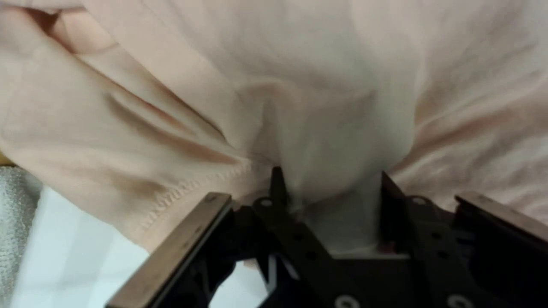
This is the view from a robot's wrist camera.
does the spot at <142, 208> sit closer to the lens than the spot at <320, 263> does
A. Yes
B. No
B
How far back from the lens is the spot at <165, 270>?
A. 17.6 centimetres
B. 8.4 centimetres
B
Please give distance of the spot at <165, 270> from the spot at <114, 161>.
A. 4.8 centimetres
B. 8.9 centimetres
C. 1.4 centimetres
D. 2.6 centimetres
B
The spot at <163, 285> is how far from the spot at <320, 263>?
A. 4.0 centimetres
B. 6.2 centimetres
A
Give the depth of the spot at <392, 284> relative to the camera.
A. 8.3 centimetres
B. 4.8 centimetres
A
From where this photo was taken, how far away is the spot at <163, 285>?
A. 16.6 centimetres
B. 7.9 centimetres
B
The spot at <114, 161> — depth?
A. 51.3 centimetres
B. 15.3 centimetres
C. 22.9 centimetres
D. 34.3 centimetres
B
